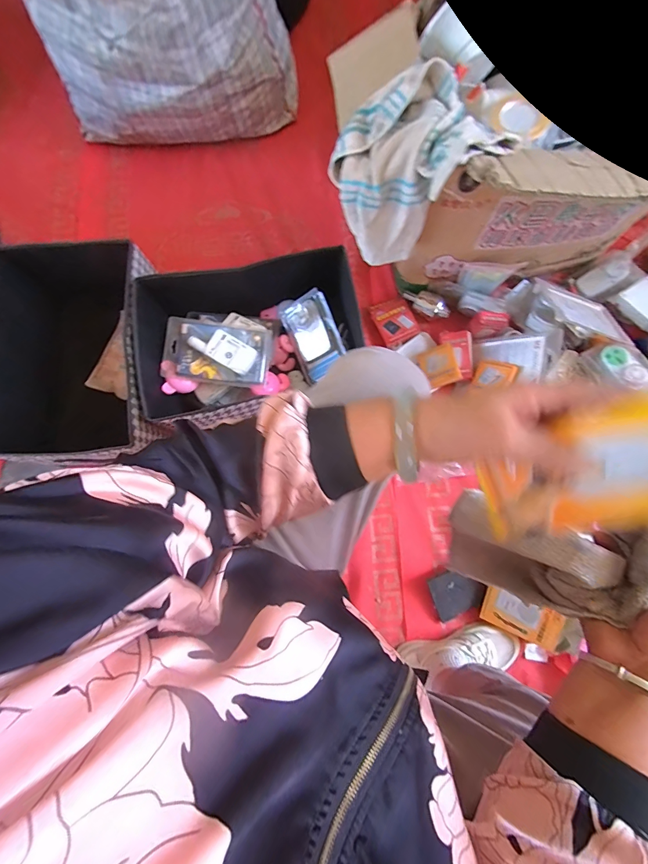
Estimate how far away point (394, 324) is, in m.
0.820
